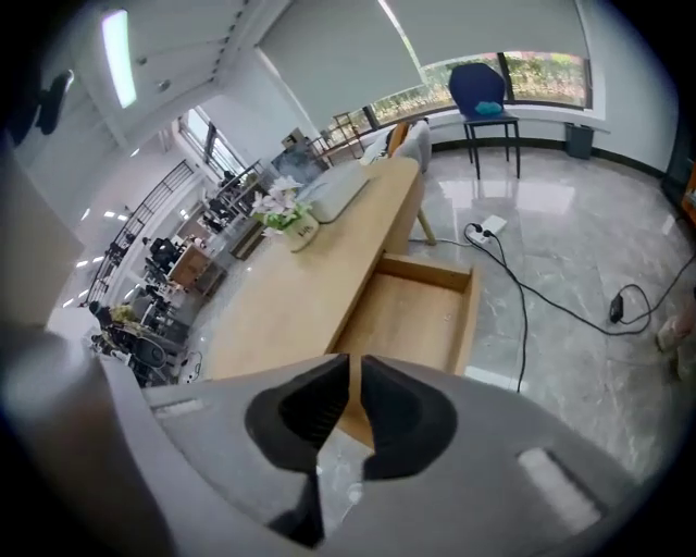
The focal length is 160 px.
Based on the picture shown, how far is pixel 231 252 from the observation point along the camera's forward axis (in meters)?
2.470

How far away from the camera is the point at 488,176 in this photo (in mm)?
932

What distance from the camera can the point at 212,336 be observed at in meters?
1.500

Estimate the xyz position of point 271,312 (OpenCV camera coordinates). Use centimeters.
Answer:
(-20.0, 9.4, 37.7)

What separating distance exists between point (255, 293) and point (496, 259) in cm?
98.8

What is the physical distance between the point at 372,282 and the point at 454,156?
73.01 inches

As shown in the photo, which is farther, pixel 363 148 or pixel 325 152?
pixel 325 152

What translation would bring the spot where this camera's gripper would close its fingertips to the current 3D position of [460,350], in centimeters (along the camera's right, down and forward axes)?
(17.2, 6.3, 10.6)

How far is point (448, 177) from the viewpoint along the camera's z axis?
1.149m

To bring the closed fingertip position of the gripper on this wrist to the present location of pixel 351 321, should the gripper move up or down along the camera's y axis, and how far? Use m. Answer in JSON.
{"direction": "down", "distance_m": 0.058}

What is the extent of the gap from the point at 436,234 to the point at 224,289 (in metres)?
2.705

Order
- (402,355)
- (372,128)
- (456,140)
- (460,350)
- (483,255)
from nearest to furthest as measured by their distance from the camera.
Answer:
(460,350)
(402,355)
(483,255)
(456,140)
(372,128)

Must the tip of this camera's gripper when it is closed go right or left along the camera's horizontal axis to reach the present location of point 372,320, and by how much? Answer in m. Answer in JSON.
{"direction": "right", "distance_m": 0.054}

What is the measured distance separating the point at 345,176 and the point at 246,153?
4274mm

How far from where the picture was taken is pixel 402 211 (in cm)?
40.3

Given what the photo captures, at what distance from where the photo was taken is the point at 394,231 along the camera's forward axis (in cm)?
38.8

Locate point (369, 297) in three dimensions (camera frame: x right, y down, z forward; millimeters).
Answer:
(42, 56, 403)

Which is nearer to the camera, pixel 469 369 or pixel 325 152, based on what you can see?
pixel 469 369

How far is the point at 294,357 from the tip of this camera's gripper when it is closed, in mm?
212

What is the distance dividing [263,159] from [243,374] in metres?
4.143

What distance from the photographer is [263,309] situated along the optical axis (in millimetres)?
403

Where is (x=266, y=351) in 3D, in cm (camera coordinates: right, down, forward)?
(-18.0, 16.3, 30.7)

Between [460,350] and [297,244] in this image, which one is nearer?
[460,350]

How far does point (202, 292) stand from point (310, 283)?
3025 millimetres

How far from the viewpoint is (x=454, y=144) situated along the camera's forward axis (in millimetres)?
1360

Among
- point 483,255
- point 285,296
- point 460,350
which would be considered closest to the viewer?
point 460,350

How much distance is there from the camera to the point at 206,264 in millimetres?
2079
